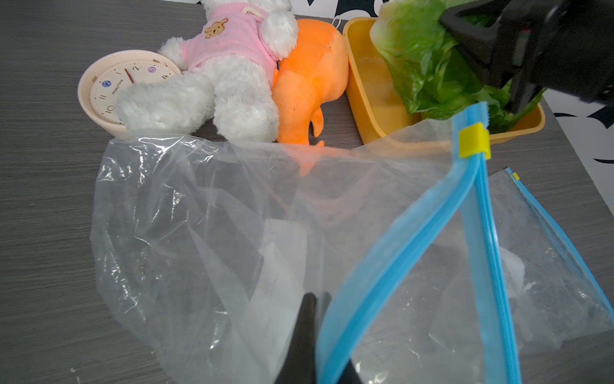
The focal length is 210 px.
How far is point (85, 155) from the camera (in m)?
0.281
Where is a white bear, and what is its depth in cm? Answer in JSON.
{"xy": [232, 66], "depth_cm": 25.9}
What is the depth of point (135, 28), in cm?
36.2
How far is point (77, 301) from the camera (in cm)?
23.1
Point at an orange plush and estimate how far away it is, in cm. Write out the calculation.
Position in the image: (309, 83)
Edges: (276, 71), (338, 98)
Size in the image = sqrt((338 - 276)^2 + (98 - 71)^2) = 68 px
Physical size ≈ 10.4 cm
Depth = focal length * physical size / size in the image = 210 * 10.4 / 68 = 32.1 cm
